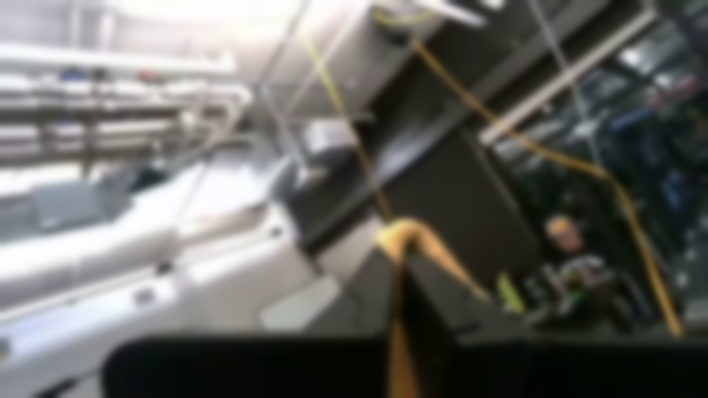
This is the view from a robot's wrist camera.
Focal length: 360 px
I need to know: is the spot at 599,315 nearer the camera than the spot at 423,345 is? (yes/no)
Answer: no
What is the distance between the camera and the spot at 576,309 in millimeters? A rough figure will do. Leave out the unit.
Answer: 2115
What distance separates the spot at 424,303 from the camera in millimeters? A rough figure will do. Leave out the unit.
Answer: 76
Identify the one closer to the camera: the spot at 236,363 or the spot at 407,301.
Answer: spot at 236,363
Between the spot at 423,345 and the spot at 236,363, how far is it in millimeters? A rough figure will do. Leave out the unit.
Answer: 54
